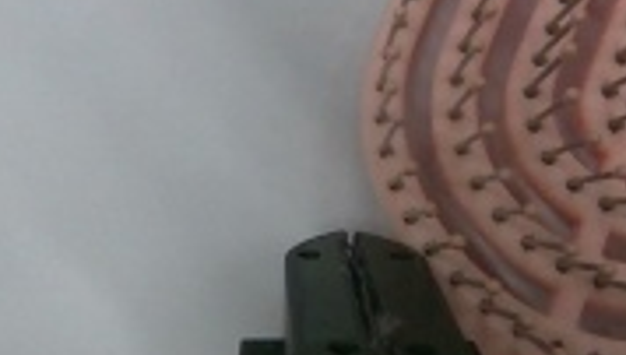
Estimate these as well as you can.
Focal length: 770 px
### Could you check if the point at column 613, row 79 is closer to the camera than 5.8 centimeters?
No

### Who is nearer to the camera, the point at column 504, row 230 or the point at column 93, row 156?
Pretty sure it's the point at column 504, row 230.

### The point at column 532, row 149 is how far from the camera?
Close to 9.7 centimeters.

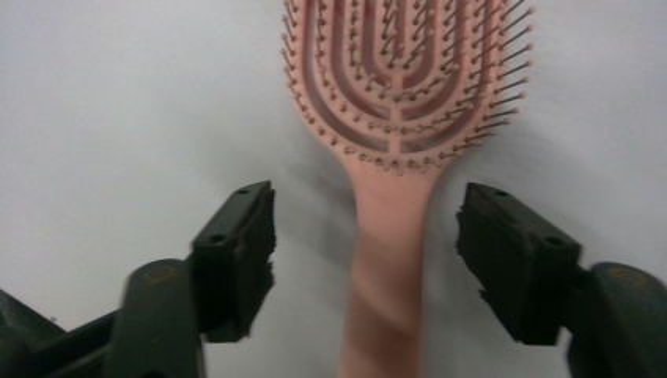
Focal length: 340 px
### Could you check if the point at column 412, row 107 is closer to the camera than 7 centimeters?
No

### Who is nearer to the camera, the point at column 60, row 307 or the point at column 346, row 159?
Pretty sure it's the point at column 346, row 159.

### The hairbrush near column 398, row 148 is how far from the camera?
Close to 10.2 centimeters.

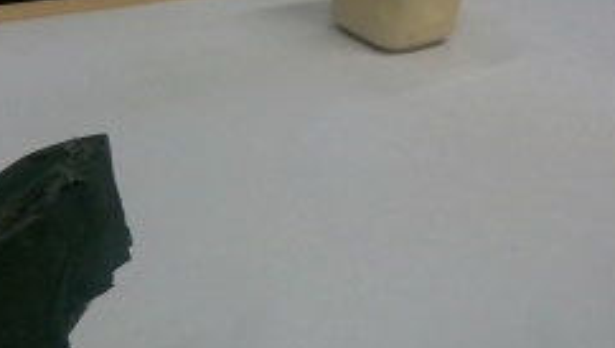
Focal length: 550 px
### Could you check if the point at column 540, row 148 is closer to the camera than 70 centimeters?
Yes

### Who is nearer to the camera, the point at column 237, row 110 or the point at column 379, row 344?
Pretty sure it's the point at column 379, row 344.

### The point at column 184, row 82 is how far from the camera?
Close to 33.6 centimeters.

